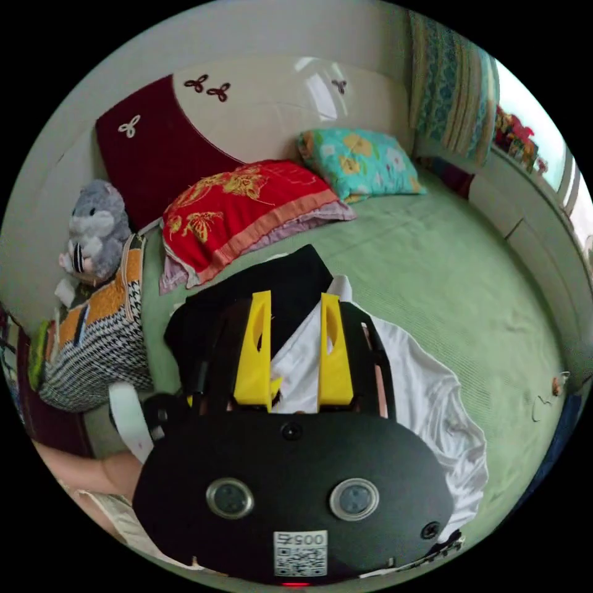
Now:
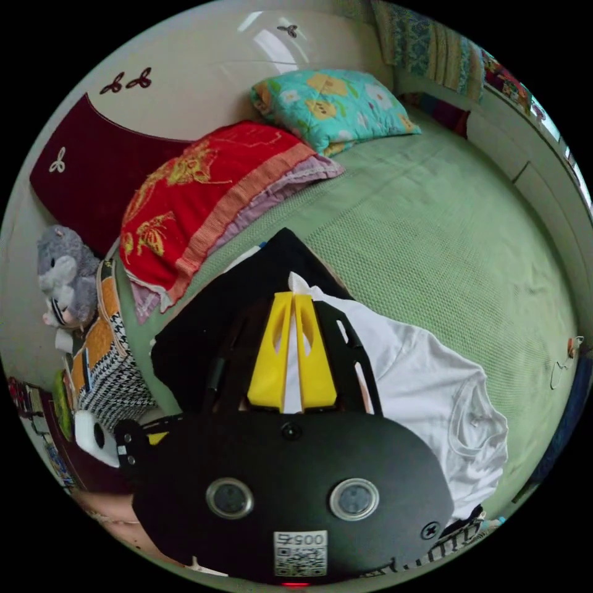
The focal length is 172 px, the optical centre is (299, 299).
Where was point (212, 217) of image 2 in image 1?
[253, 227]
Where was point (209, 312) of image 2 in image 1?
[243, 286]
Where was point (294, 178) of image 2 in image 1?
[319, 214]
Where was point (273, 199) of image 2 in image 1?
[300, 227]
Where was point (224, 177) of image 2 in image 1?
[269, 200]
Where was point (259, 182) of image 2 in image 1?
[293, 211]
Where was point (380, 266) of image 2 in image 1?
[373, 287]
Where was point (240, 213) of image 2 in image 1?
[274, 230]
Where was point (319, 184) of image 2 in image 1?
[336, 223]
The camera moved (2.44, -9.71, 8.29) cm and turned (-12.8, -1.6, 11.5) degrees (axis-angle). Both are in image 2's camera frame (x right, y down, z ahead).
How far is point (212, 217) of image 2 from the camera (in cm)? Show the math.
In image 1: (253, 227)
Lens distortion: too large to triangulate
Depth by eye ≈ 35.0 cm
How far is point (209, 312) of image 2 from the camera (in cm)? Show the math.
In image 1: (243, 286)
Lens distortion: too large to triangulate
Depth by eye ≈ 24.2 cm
